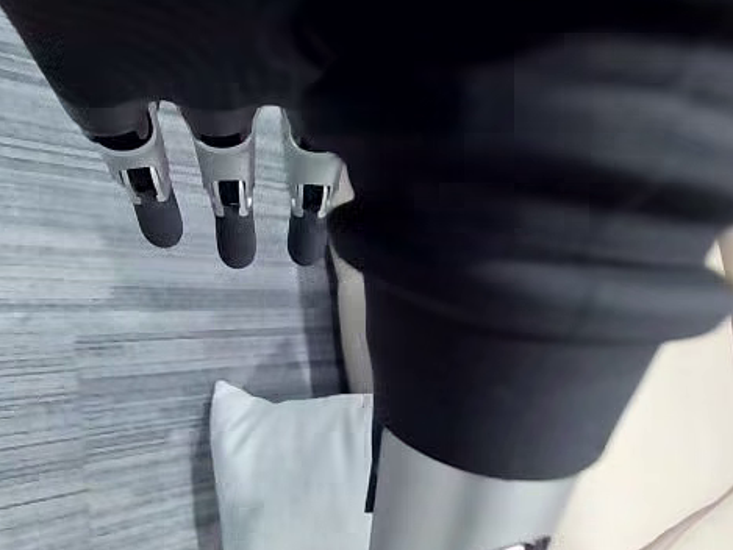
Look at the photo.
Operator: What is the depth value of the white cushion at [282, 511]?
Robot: 21.6 in.
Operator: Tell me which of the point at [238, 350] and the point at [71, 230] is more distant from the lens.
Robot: The point at [238, 350].
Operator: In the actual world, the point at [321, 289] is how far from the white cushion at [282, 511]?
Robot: 14.0 in.
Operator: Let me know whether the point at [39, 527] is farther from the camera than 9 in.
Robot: Yes.
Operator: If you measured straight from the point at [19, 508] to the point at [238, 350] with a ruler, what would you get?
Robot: 12.1 in.
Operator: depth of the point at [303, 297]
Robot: 29.6 in.
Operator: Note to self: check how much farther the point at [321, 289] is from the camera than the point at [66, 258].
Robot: 9.2 in.
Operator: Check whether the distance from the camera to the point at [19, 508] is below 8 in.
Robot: No.
